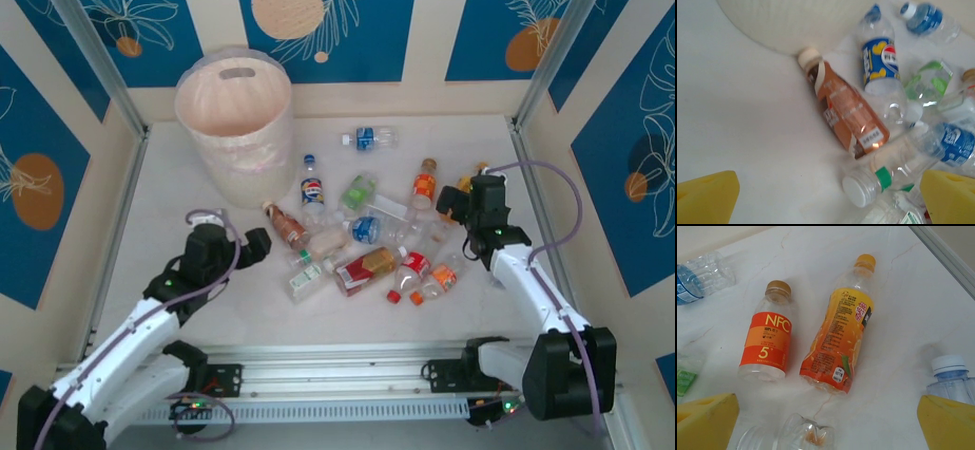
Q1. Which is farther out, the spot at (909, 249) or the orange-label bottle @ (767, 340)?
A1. spot at (909, 249)

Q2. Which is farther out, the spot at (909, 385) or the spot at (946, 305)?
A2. spot at (946, 305)

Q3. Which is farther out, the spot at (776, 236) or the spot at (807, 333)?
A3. spot at (776, 236)

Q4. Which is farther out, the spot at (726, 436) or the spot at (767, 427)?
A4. spot at (767, 427)

